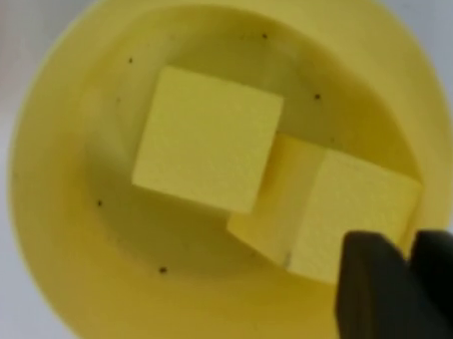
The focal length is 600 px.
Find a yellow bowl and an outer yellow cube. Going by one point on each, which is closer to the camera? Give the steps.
Yellow bowl: pixel (131, 263), depth ≈ 21.5 cm
Outer yellow cube: pixel (211, 127), depth ≈ 18.7 cm
Depths: 18.7 < 21.5
Answer: outer yellow cube
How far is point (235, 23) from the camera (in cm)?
21.4
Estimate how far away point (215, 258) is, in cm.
22.1
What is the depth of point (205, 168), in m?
0.188
